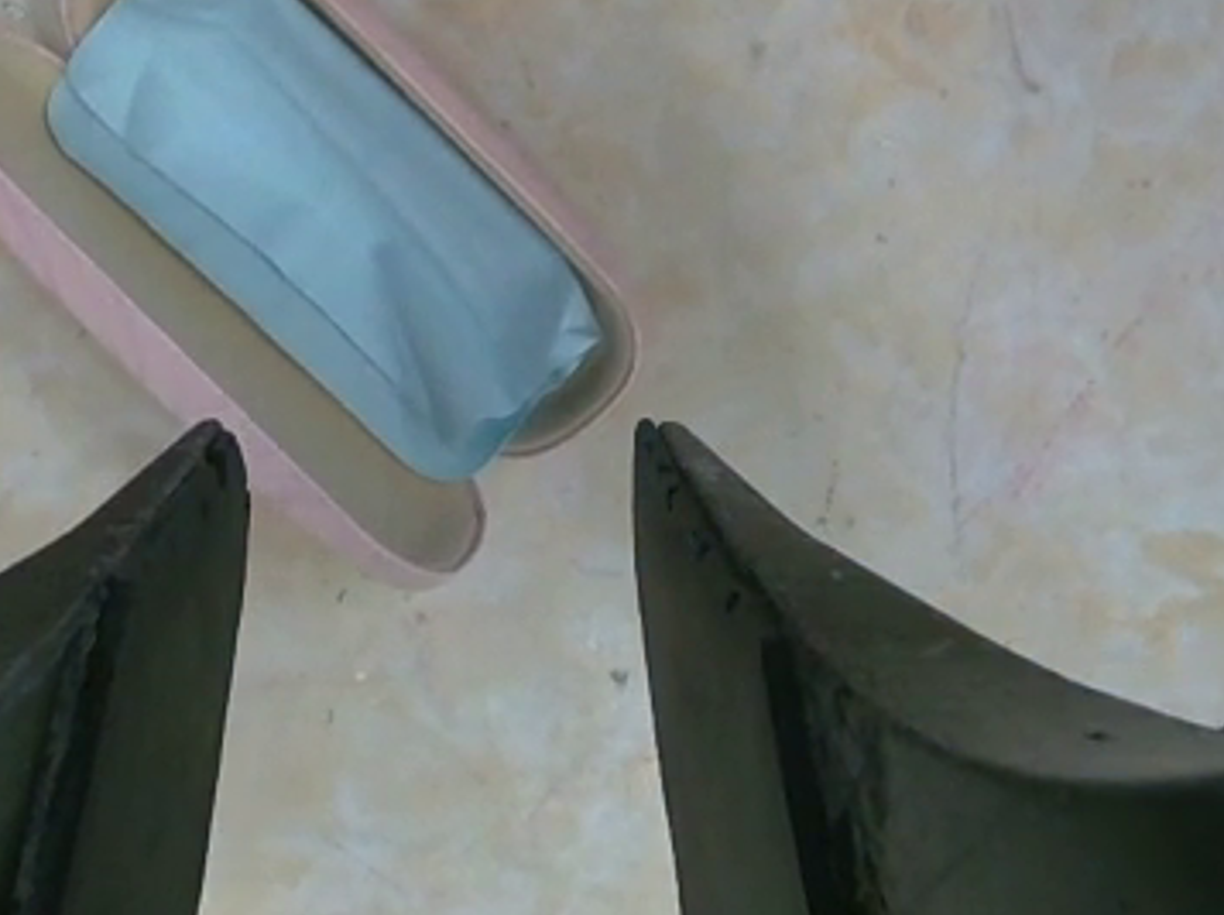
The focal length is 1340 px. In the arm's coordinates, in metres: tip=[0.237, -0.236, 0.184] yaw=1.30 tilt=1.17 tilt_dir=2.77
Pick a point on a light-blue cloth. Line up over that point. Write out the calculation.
Light-blue cloth: at (313, 200)
Going straight down, the gripper lands at: (282, 576)
Error right in the picture ≈ 0.003 m
Error up in the picture ≈ 0.087 m
Picture right, in the arm's axes = (cos(yaw), sin(yaw)) = (cos(1.30), sin(1.30)) = (0.267, 0.964)
Picture up, in the arm's axes = (-sin(yaw), cos(yaw)) = (-0.964, 0.267)
Move = error right × picture right + error up × picture up = 0.003 × (0.267, 0.964) + 0.087 × (-0.964, 0.267) = (-0.083, 0.026) m
Goal = tip + move = (0.237, -0.236) + (-0.083, 0.026) = (0.154, -0.210) m
Length of the move = √((-0.083)² + 0.026²) = 0.087 m
Lined up before the move (within 0.02 m)? 0.087 ≥ 0.02, so no
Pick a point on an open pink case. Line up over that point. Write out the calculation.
Open pink case: at (138, 361)
Going straight down, the gripper lands at: (282, 576)
Error right in the picture ≈ -0.035 m
Error up in the picture ≈ 0.037 m
Picture right, in the arm's axes = (cos(yaw), sin(yaw)) = (cos(1.30), sin(1.30)) = (0.267, 0.964)
Picture up, in the arm's axes = (-sin(yaw), cos(yaw)) = (-0.964, 0.267)
Move = error right × picture right + error up × picture up = -0.035 × (0.267, 0.964) + 0.037 × (-0.964, 0.267) = (-0.045, -0.024) m
Goal = tip + move = (0.237, -0.236) + (-0.045, -0.024) = (0.192, -0.260) m
Length of the move = √((-0.045)² + (-0.024)²) = 0.051 m
Lined up before the move (within 0.02 m)? 0.051 ≥ 0.02, so no
